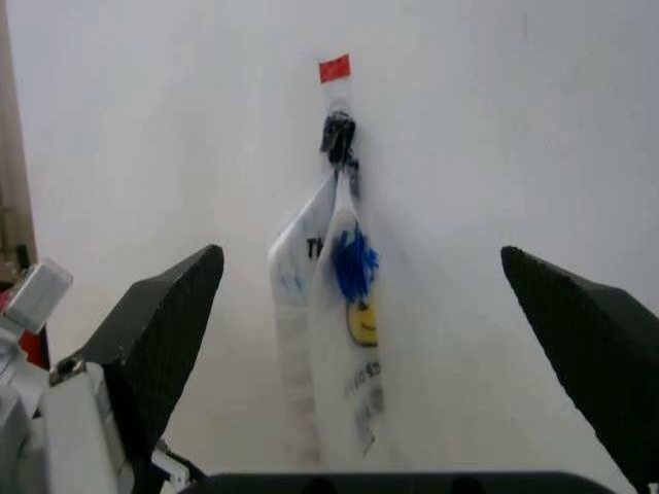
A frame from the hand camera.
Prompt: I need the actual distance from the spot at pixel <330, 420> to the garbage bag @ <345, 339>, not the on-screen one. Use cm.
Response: Best guess: 8.8 cm.

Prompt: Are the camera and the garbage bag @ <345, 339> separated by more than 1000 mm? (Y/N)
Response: N.

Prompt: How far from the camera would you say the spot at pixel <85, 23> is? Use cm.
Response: The depth is 69.2 cm.

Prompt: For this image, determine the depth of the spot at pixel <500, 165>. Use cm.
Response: I'd say 45.9 cm.

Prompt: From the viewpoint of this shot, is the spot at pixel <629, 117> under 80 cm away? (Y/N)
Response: Y.

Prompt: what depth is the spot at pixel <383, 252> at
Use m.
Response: Looks like 0.524 m.

